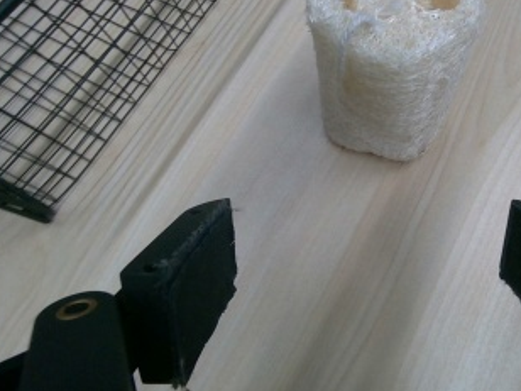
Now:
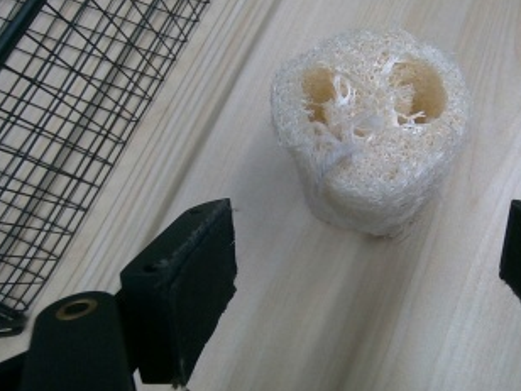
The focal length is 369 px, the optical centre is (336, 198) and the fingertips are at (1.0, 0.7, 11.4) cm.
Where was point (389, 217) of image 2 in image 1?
[402, 114]
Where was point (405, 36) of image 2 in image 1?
out of view
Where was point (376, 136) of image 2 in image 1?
[397, 18]
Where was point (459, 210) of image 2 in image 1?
[466, 150]
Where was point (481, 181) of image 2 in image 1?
[489, 127]
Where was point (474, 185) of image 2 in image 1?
[482, 129]
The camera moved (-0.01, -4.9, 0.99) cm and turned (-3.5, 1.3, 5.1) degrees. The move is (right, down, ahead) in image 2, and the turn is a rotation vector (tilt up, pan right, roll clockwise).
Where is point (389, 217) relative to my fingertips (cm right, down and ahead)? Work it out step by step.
In image 1: (402, 114)
Lens distortion: small
Corrected for the turn = (402, 114) rotated by (3.5, -1.3, -5.1) degrees = (386, 85)
Parallax in y = 85 − 217 = -132 px
Pixels from centre = 85 − 198 = -113 px
Depth = (focal length × move down − pixels from centre × move ahead) ÷ parallax = (369 × (-4.9) − (-113) × 0.99) ÷ (-132) = (-1808.1 − (-111.87)) ÷ (-132) = -1696.23 ÷ (-132) = 12.9 cm
Right of the camera = (x − centre x) × depth ÷ focal length = (389 − 336) × 12.9 ÷ 369 = 1.9 cm
Down from the camera = (y − centre y) × depth ÷ focal length = (217 − 198) × 12.9 ÷ 369 = 0.7 cm
Offset = (right, down, depth) − fingertips = (1.9, 0.7, 12.9) − (1.0, 0.7, 11.4) = (0.9, 0.0, 1.5) cm
Between the fingers? maybe
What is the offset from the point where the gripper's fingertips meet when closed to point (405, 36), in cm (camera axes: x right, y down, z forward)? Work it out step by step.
In image 1: out of view, so can't triangulate
Estimated depth ≈ 12.0 cm
Right of the camera = (x − centre x) × depth ÷ focal length = (405 − 336) × 12.0 ÷ 369 = 2.2 cm
Down from the camera = (y − centre y) × depth ÷ focal length = (36 − 198) × 12.0 ÷ 369 = -5.3 cm
Offset = (right, down, depth) − fingertips = (2.2, -5.3, 12.0) − (1.0, 0.7, 11.4) = (1.2, -6.0, 0.6) cm
Between the fingers? no
